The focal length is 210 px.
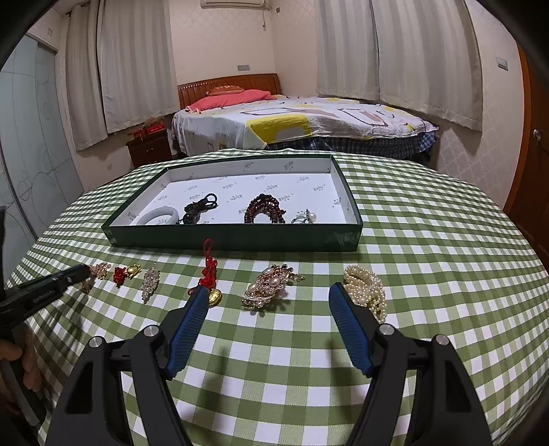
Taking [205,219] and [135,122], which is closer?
[205,219]

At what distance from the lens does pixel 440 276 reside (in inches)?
6.29

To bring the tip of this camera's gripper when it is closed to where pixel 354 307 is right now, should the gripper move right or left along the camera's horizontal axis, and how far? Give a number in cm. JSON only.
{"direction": "right", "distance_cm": 3.9}

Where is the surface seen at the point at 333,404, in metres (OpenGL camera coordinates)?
(0.042, -0.108, -0.097)

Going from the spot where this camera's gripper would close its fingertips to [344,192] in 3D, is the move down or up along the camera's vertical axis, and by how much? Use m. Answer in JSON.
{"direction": "up", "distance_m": 0.092}

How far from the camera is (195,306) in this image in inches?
3.69

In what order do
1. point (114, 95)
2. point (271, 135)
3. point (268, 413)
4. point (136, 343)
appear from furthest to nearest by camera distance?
point (114, 95) > point (271, 135) > point (268, 413) > point (136, 343)

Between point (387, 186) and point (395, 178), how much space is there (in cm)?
5.1

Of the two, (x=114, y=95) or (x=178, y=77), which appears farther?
(x=178, y=77)

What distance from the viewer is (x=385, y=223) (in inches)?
9.30

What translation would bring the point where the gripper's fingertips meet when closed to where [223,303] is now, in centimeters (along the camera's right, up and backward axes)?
(-3.9, -2.2, -4.1)

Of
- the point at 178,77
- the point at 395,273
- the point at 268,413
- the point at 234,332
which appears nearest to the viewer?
the point at 268,413

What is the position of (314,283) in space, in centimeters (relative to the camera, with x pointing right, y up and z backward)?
(4.1, -4.3, -17.9)

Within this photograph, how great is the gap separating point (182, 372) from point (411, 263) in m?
0.23

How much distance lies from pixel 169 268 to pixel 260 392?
0.16 m

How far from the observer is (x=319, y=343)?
0.14m

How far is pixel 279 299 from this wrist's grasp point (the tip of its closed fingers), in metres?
0.04

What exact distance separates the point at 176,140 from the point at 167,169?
7.154ft

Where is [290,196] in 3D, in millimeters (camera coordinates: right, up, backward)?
(33, 57, -301)

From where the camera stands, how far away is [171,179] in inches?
15.88

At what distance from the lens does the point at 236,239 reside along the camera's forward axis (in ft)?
0.69

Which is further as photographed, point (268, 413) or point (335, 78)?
point (335, 78)

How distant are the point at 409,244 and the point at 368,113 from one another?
1056 millimetres

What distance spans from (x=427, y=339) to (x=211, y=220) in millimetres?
274

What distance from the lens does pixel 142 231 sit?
0.716ft

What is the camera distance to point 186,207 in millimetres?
289

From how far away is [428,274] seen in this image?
0.541 ft
